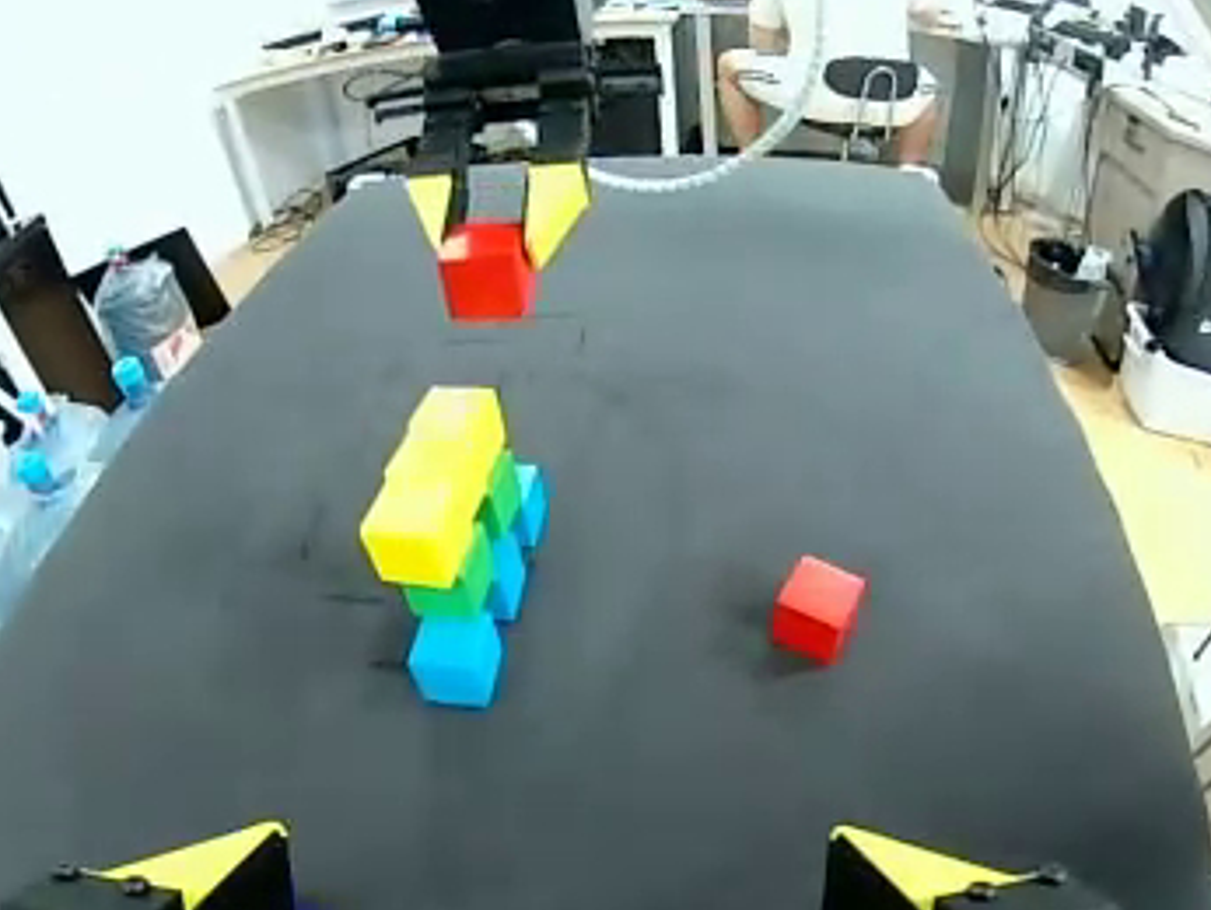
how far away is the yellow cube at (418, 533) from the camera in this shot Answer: ~268 mm
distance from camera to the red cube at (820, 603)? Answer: ~296 mm
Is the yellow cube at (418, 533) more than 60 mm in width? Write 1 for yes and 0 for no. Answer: 0
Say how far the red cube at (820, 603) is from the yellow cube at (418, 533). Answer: ~167 mm
